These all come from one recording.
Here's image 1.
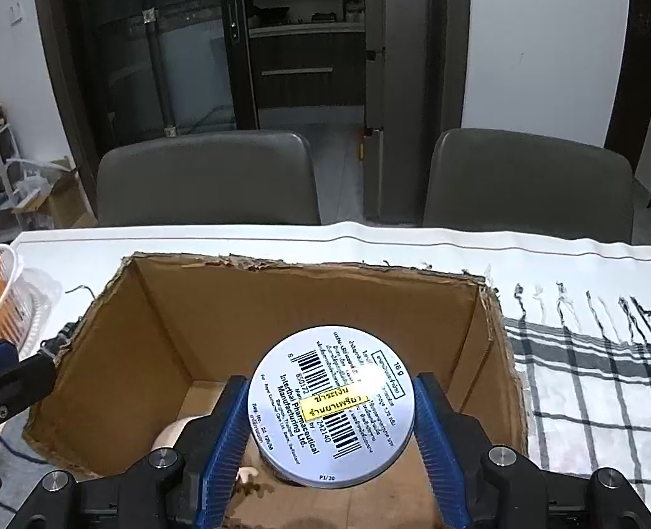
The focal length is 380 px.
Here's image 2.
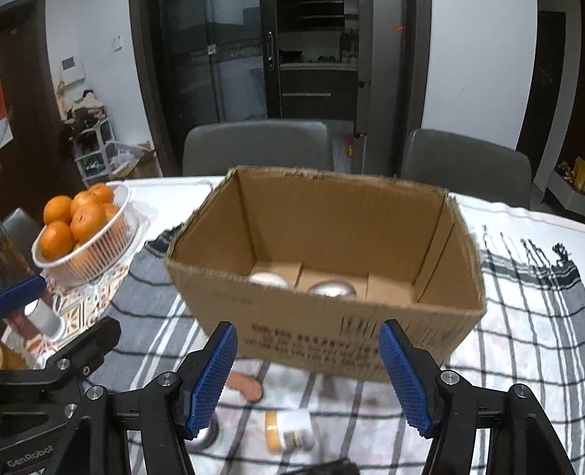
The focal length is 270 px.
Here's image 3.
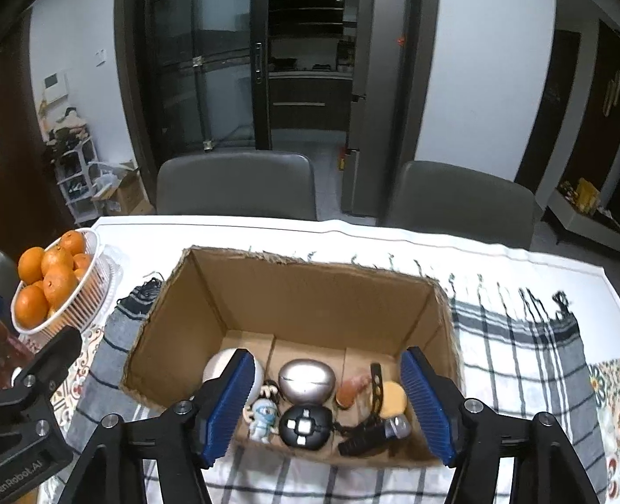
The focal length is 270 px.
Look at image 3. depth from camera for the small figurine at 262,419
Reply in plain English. The depth is 23.7 cm.
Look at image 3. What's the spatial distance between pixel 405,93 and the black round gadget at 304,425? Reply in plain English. Around 131.3 cm.
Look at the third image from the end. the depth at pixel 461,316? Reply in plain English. Its depth is about 21.9 cm.
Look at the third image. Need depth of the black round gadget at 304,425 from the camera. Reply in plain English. It's roughly 22.9 cm from the lens.
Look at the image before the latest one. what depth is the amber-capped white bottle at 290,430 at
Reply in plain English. Roughly 18.0 cm.
